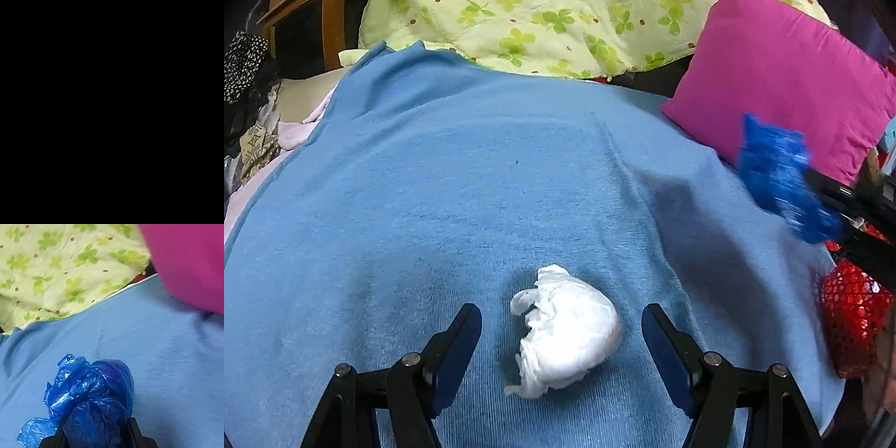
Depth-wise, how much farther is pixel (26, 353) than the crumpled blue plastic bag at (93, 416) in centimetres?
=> Just about 48.8 cm.
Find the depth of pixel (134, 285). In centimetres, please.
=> It's roughly 63.0 cm from the lens.
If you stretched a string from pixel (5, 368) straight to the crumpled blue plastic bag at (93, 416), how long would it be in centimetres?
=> Roughly 61.4 cm in a straight line.
